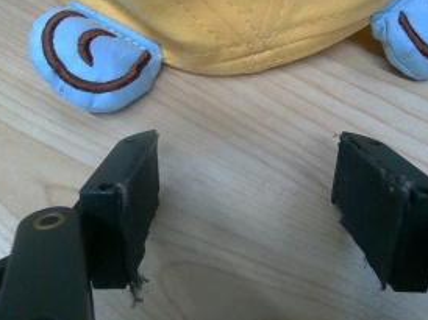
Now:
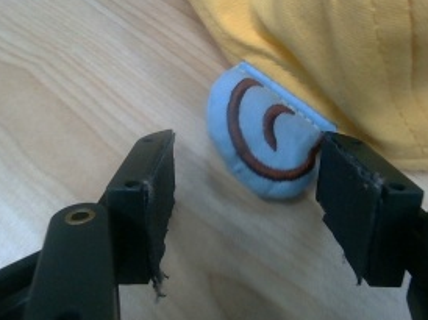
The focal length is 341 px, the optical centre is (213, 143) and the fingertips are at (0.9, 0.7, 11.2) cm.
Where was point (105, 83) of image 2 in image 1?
out of view
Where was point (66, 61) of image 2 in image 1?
out of view
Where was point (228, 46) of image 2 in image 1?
out of view
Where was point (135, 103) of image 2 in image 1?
out of view
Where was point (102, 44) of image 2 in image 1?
out of view
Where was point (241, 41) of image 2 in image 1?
out of view
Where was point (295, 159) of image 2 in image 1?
[114, 71]
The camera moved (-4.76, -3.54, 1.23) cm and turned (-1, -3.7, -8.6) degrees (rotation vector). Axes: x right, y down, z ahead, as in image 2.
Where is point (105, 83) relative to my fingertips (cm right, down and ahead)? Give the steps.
Match in image 1: out of view, so can't triangulate
Estimated depth ≈ 13.4 cm
Right of the camera = (x - centre x) · depth / focal length = (105 - 213) · 13.4 / 341 = -4.2 cm
Down from the camera = (y - centre y) · depth / focal length = (83 - 143) · 13.4 / 341 = -2.4 cm
From the fingertips = (right, down, depth) - fingertips = (-4.2, -2.4, 13.4) - (0.9, 0.7, 11.2) = (-5.1, -3.1, 2.2) cm
Between the fingers? no
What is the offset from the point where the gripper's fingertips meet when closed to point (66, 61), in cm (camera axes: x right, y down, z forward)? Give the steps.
Match in image 1: out of view, so can't triangulate
Estimated depth ≈ 13.9 cm
Right of the camera = (x - centre x) · depth / focal length = (66 - 213) · 13.9 / 341 = -6.0 cm
Down from the camera = (y - centre y) · depth / focal length = (61 - 143) · 13.9 / 341 = -3.3 cm
From the fingertips = (right, down, depth) - fingertips = (-6.0, -3.3, 13.9) - (0.9, 0.7, 11.2) = (-6.9, -4.0, 2.7) cm
Between the fingers? no
